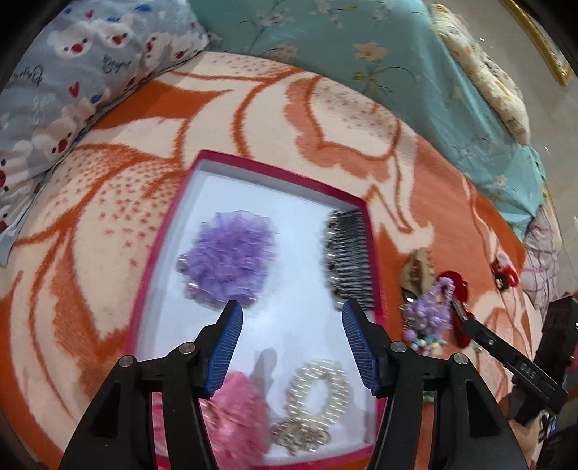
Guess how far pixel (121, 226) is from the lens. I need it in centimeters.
16.4 cm
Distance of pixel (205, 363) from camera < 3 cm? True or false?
false
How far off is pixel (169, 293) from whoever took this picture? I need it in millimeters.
160 mm
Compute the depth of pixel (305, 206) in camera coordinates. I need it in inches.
10.3 in
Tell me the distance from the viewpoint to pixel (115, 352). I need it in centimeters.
11.6 cm
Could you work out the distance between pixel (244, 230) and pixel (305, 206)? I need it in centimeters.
10.2 cm
